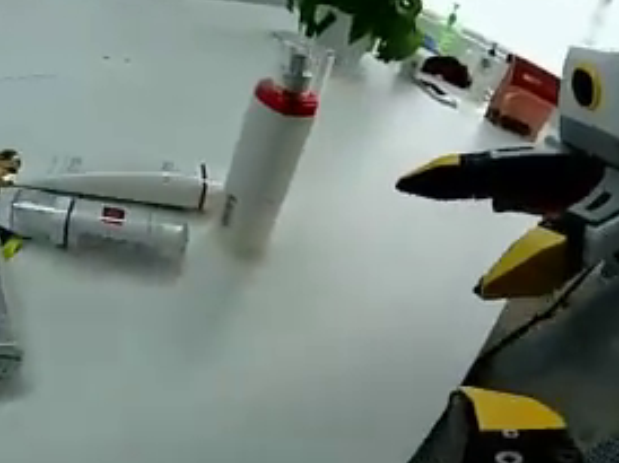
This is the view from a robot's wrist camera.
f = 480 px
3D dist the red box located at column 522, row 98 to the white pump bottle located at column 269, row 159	114.8 cm
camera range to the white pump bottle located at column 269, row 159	33.3 cm
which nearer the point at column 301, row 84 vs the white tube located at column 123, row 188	the point at column 301, row 84
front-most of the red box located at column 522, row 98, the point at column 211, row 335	the point at column 211, row 335
